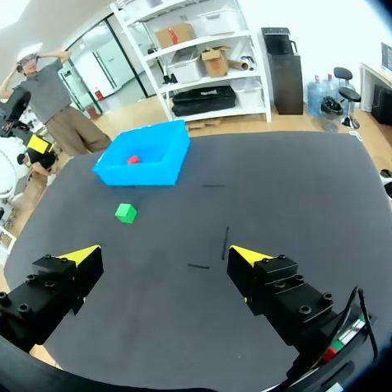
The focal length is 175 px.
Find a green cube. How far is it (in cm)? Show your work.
Pixel: (124, 212)
Edges: (117, 208), (136, 218)
Span in the image = √((136 - 117)² + (218 - 208)²) = 21 px
Actual span ≈ 4.6 cm
Depth = focal length · actual span / span in the image = 175 · 4.6 / 21 = 38.3 cm
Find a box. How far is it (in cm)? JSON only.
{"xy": [157, 173], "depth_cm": 36.7}
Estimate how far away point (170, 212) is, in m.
0.345
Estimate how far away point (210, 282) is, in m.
0.227
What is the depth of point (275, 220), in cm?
24.8
